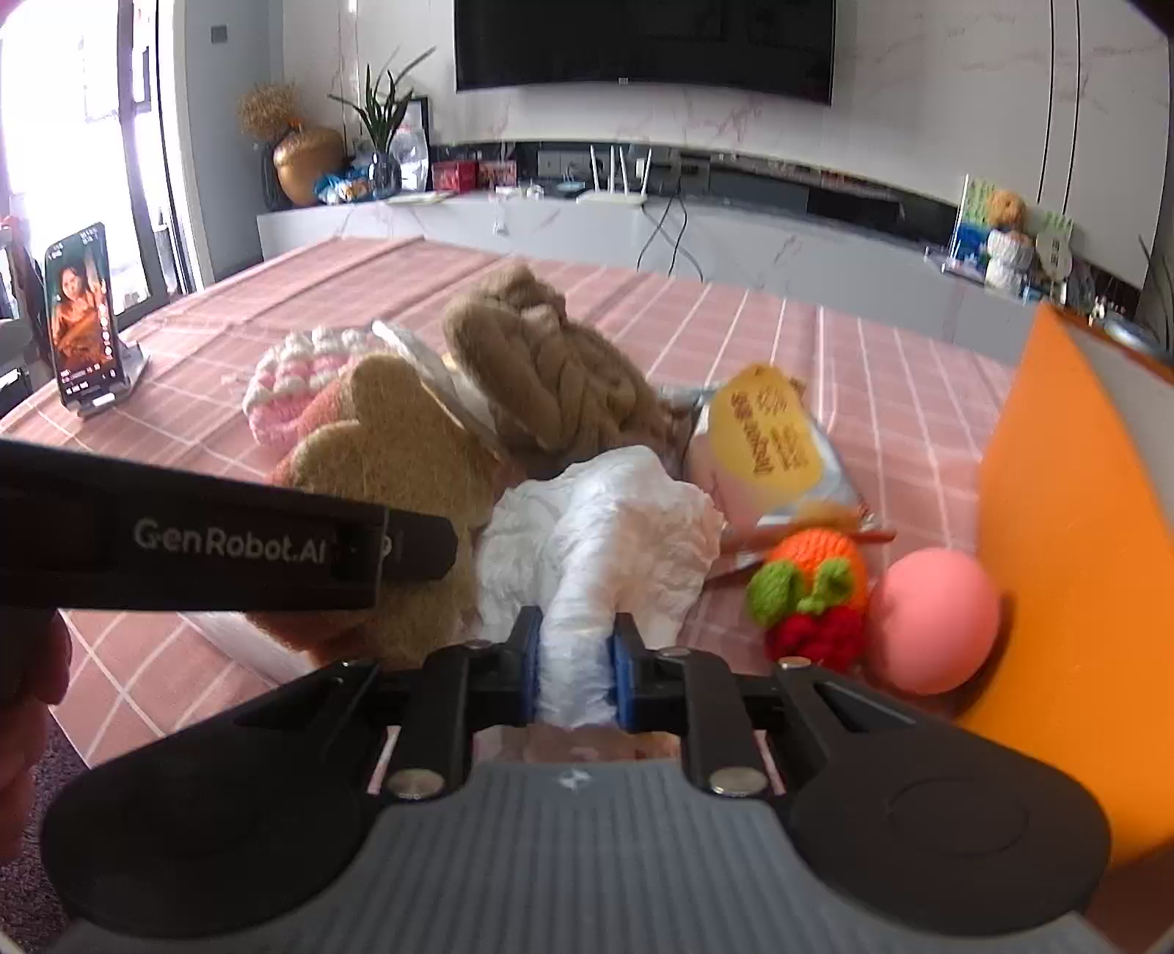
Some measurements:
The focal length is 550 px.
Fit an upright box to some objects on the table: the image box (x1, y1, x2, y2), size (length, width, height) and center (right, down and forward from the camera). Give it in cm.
1. pink ball: [867, 548, 999, 695]; [4.5, 4.1, 4.9]; [11.6, 5.5, 16.1] cm
2. crocheted toy: [746, 528, 867, 671]; [4.3, 3.8, 4.5]; [7.2, 4.7, 17.4] cm

